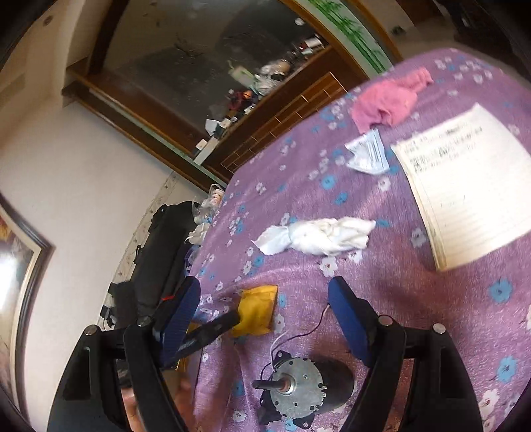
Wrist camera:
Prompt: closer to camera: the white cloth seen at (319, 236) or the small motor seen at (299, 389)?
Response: the small motor

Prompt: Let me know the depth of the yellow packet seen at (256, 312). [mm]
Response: It's 267 mm away.

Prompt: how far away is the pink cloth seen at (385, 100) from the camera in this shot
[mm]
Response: The pink cloth seen at (385, 100) sits about 268 mm away.

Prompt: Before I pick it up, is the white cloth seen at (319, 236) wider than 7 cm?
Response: No.

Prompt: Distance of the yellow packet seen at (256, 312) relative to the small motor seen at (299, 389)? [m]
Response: Approximately 0.152 m.

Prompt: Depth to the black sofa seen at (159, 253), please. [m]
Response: About 1.287 m from the camera.

